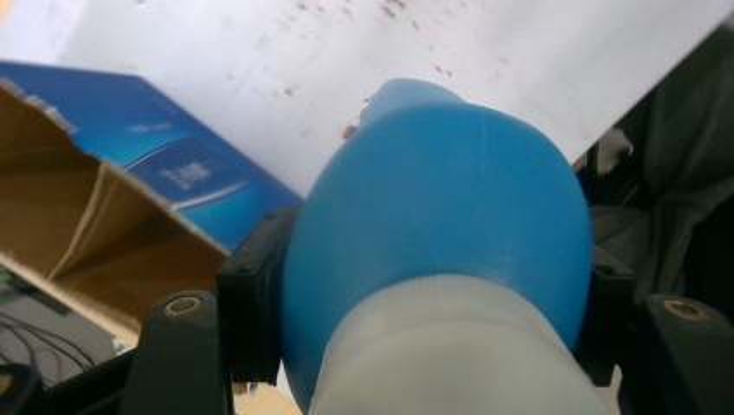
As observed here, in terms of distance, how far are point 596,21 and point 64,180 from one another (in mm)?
493

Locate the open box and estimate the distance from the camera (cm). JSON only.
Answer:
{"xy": [94, 215], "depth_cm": 24.1}

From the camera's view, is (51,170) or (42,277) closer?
(42,277)

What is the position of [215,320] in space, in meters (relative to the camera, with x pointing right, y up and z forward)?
(-0.027, -0.020, 0.066)

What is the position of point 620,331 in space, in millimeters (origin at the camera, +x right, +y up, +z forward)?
(51, -25, 75)

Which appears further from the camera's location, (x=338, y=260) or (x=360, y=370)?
(x=338, y=260)

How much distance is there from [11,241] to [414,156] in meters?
0.307

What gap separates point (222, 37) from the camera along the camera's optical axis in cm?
35.0

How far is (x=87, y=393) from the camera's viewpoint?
6.3cm

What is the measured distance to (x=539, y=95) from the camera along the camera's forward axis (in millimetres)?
357

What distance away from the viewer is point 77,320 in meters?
1.246

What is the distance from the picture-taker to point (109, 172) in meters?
0.229

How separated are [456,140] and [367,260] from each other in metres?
0.029

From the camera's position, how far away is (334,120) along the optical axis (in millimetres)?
370

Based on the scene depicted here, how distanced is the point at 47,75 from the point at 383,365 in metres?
0.314

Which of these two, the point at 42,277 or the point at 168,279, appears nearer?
the point at 42,277

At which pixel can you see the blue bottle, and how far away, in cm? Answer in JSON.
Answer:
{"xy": [442, 227], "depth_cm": 6.7}

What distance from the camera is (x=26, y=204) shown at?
0.281m

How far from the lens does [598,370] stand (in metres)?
0.077
